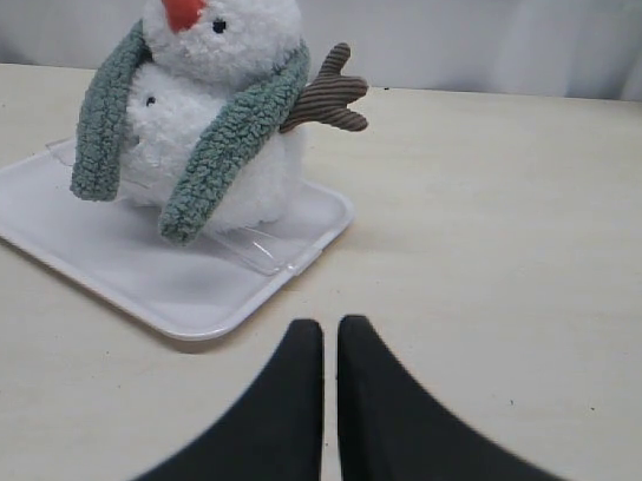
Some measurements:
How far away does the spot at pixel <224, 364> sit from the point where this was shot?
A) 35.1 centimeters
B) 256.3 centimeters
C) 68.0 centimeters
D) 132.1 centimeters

A) 35.1 centimeters

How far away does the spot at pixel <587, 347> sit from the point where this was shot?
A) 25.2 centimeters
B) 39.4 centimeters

B) 39.4 centimeters

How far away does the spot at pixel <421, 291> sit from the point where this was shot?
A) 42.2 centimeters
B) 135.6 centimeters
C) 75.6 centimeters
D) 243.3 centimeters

A) 42.2 centimeters

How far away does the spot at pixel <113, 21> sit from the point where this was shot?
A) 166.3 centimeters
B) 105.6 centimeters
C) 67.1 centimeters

C) 67.1 centimeters

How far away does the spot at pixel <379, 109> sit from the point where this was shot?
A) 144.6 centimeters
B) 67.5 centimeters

B) 67.5 centimeters

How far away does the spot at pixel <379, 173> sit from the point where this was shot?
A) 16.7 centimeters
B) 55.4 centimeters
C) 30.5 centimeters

B) 55.4 centimeters

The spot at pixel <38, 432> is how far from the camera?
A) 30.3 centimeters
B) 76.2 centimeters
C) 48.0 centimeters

A) 30.3 centimeters

